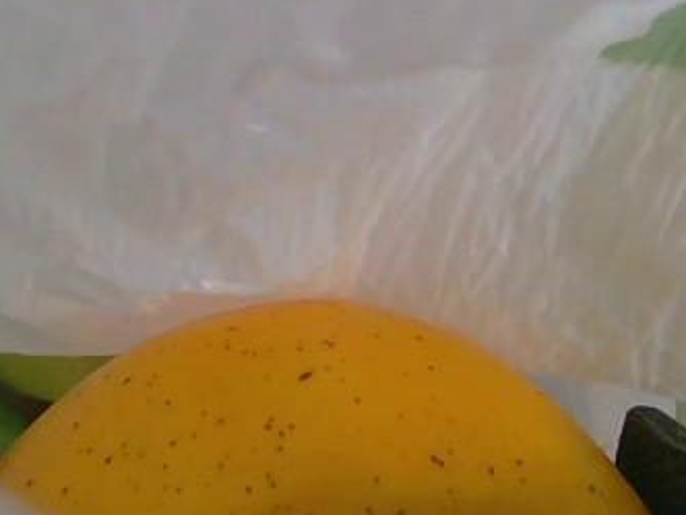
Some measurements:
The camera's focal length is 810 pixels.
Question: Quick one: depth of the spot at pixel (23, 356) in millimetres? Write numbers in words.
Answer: one hundred eighty-eight millimetres

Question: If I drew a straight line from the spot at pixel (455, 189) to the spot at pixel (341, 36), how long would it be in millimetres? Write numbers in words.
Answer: fifty-six millimetres

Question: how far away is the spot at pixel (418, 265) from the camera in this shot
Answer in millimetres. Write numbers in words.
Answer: two hundred twenty-four millimetres

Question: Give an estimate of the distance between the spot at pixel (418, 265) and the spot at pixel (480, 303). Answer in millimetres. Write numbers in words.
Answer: twenty-one millimetres

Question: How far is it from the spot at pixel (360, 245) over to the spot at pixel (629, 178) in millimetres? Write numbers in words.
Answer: eighty-nine millimetres

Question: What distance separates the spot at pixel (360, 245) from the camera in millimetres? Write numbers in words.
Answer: two hundred twenty-two millimetres

